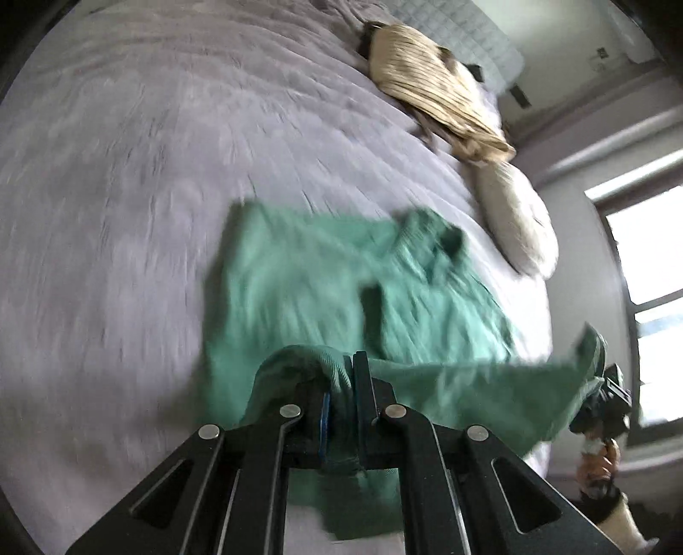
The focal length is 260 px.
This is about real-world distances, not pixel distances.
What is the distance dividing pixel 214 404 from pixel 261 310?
3.62 inches

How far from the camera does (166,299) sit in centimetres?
18.2

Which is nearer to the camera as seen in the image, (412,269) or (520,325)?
(412,269)

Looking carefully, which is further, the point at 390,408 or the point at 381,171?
the point at 381,171

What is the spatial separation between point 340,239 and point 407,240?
0.10 metres

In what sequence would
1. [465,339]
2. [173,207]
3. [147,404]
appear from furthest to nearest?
1. [465,339]
2. [173,207]
3. [147,404]

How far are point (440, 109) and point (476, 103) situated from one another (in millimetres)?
180

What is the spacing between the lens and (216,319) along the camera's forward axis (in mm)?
205

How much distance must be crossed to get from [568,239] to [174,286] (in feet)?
5.47

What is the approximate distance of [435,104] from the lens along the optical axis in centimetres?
52.8

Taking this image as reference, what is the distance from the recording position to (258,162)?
0.26 meters

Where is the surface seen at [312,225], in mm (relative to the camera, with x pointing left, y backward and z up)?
(33, -275, 69)

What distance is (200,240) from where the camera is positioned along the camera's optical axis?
207 mm

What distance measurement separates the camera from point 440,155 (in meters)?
0.54

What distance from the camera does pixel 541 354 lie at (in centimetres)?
58.9

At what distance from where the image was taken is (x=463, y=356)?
0.34 meters

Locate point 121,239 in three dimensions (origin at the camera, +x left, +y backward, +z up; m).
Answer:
(0.189, -0.163, 0.043)

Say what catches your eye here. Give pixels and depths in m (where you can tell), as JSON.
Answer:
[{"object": "crumpled green cotton shirt", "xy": [299, 290], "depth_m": 0.250}, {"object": "lilac bed", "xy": [107, 214]}]
